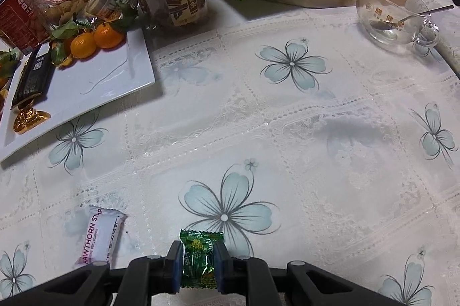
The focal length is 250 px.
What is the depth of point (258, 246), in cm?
18.6
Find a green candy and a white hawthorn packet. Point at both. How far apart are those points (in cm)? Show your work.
Green candy: at (199, 270), depth ≈ 13.6 cm
White hawthorn packet: at (106, 222), depth ≈ 20.2 cm
Difference across the image ≈ 8.1 cm
Depth difference = 20.2 - 13.6 = 6.6 cm
Distance = sqrt(difference across the image^2 + depth difference^2) = sqrt(8.1^2 + 6.6^2) = 10.4 cm
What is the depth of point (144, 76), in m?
0.236
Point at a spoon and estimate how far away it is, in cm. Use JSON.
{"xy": [382, 26], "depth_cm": 21.0}
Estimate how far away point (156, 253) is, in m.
0.199
